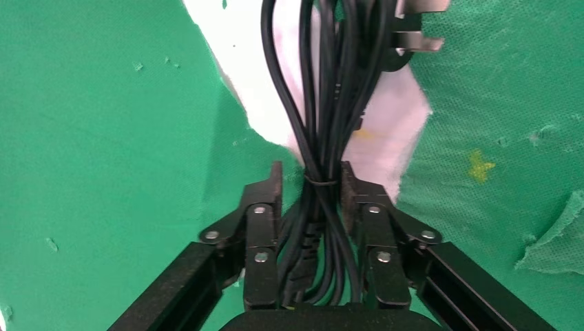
Point column 249, row 33 — depth in m? Just the number.
0.16
From this vantage point, how far off is point column 451, row 109 in m? Just the number.
0.14
Is the gap between the camera and point column 450, row 115 smaller than 0.082 m?
No.
Give me the depth of point column 465, row 76. I need it in m. Just the number.
0.14
In this picture, how far from the camera is point column 471, row 243 in m? Just the number.
0.16
What's the straight distance from point column 454, row 194 over to point column 249, row 33 in m? Just the number.
0.14
